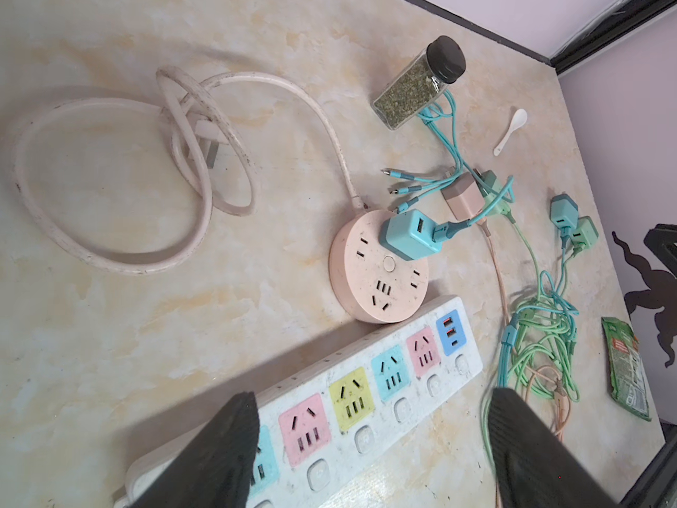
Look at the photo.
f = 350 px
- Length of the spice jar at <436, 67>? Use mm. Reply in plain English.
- The longest measurement of the spice jar at <436, 67> is around 110 mm.
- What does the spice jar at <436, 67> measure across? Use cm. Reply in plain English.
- Edge to edge, the spice jar at <436, 67> spans 4.2 cm.
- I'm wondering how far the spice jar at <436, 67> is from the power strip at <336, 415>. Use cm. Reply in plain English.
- Going straight from the power strip at <336, 415> to the spice jar at <436, 67> covers 30.0 cm.
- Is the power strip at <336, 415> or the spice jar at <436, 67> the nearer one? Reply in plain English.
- The power strip at <336, 415> and the spice jar at <436, 67> differ in depth, and the closer of them is the power strip.
